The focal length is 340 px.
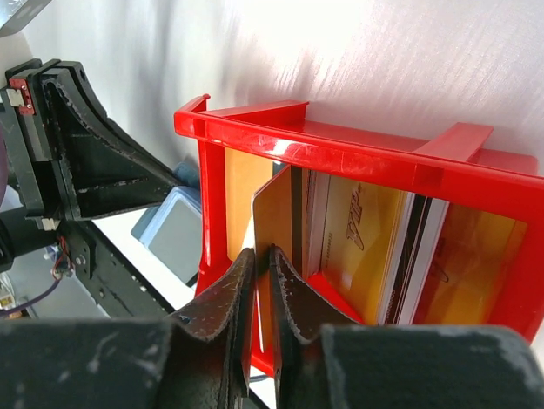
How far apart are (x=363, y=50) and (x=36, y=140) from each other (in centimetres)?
19.4

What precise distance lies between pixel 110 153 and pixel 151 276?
184 mm

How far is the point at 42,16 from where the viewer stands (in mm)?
340

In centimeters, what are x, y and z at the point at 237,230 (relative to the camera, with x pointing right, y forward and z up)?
(-2.1, 20.1, -1.5)

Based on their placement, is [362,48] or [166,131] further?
[166,131]

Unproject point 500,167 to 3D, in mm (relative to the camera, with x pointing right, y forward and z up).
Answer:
(85, 127, 14)

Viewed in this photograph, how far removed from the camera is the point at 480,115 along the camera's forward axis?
5.76 inches

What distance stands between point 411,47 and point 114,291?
43.1 cm

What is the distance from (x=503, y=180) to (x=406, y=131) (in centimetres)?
9.1

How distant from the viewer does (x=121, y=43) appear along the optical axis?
277 millimetres

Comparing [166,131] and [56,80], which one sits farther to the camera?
[166,131]

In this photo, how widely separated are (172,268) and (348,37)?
227 millimetres

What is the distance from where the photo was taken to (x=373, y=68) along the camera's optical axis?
16.7 cm

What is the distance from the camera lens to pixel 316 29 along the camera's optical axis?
177mm

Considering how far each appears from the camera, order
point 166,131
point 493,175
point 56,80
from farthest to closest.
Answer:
point 166,131
point 56,80
point 493,175

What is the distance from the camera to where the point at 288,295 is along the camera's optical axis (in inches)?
3.62

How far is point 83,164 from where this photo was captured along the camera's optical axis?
0.23 m

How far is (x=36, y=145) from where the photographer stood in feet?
0.67

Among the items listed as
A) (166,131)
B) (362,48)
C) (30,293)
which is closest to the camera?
(362,48)

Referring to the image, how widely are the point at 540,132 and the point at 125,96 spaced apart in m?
0.29

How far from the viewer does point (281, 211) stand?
14.3 centimetres

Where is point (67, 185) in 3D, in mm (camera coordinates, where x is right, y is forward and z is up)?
(-138, 228, 13)

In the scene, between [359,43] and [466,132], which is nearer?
[466,132]
